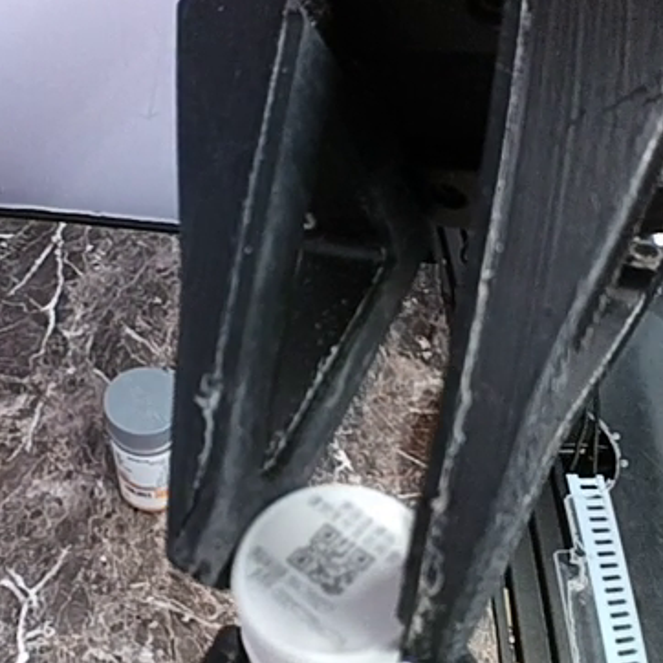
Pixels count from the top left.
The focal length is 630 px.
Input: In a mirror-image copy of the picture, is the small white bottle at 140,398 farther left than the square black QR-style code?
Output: no
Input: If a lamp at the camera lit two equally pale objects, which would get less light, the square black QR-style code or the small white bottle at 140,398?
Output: the small white bottle
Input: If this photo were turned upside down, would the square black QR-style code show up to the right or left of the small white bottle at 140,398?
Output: left
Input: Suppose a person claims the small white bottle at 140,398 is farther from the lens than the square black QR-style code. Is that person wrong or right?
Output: right
